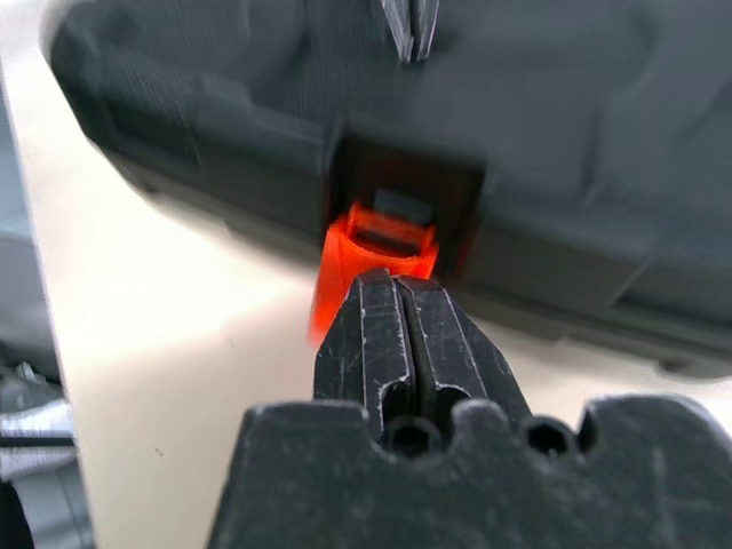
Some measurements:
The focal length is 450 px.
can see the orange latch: true
